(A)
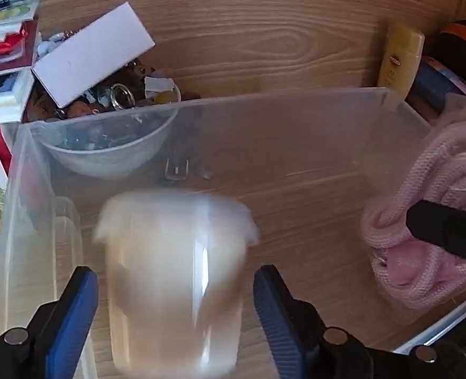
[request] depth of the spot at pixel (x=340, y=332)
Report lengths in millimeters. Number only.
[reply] 80
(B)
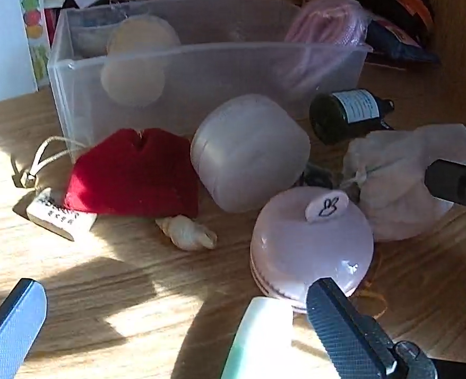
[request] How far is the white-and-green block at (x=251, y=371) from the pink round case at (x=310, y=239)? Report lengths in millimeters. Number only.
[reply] 61
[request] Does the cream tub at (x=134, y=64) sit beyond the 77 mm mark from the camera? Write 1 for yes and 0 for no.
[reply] 1
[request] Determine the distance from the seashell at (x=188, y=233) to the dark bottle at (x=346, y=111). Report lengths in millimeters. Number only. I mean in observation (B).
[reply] 156
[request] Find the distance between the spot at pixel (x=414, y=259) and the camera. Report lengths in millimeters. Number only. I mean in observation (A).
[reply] 165
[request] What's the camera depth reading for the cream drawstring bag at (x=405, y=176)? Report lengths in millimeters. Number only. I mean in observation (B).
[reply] 155
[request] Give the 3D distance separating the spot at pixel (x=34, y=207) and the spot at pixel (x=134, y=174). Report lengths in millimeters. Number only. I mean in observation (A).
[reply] 75
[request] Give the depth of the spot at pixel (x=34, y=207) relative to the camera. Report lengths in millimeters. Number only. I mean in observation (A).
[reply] 137
